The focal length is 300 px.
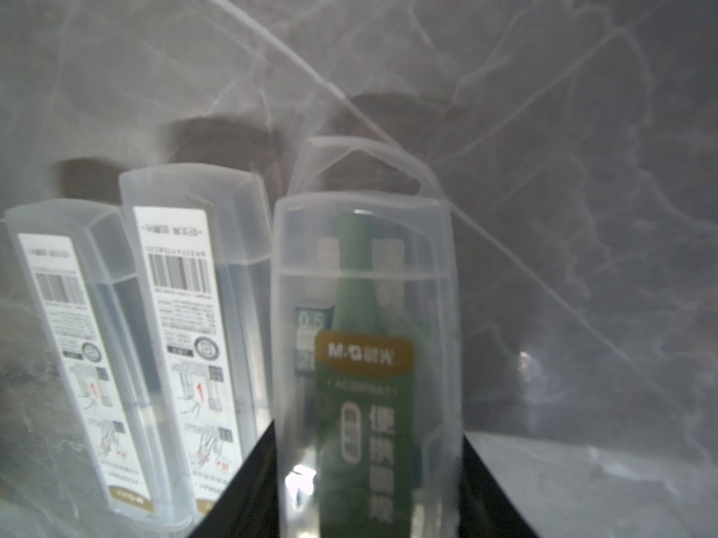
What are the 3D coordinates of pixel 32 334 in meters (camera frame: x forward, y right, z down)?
(0.138, -0.154, 0.029)

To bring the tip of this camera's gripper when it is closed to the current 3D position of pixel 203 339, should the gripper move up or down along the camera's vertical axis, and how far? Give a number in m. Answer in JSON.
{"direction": "up", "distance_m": 0.029}

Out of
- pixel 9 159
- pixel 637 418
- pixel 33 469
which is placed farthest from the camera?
pixel 33 469

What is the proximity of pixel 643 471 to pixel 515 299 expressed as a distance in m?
0.062

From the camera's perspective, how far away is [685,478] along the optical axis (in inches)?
3.50

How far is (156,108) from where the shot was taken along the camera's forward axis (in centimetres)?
9.0

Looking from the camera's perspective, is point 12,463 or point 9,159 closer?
point 9,159

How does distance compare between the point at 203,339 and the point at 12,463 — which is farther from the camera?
the point at 12,463

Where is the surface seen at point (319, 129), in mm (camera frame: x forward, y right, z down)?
(81, -11, -36)

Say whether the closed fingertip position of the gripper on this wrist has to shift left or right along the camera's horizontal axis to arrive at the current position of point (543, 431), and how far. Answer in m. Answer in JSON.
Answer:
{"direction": "right", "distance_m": 0.058}

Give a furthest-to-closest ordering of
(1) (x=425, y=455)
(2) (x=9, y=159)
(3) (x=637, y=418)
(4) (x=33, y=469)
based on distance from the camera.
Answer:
(4) (x=33, y=469) > (2) (x=9, y=159) > (3) (x=637, y=418) > (1) (x=425, y=455)

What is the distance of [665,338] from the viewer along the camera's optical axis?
0.260 feet

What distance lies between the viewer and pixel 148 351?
10.3cm

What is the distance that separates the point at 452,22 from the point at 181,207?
78 millimetres

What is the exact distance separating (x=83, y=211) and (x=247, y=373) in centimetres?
7.1

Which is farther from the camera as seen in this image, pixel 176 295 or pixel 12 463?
pixel 12 463

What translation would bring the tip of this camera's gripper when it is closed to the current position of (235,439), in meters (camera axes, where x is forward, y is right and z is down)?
(0.003, -0.038, 0.004)

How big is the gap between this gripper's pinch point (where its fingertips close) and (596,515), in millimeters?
81

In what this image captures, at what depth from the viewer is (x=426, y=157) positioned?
7.8cm

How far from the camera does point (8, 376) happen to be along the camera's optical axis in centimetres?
15.3

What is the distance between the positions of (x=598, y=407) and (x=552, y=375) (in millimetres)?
15

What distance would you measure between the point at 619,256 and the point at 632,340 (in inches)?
0.88

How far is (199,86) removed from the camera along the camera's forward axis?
3.34 inches

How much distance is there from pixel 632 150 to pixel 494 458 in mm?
90

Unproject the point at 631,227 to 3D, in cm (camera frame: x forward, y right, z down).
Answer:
(7.3, 6.4, -0.9)

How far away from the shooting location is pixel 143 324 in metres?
0.101

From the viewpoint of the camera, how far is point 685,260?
7.3cm
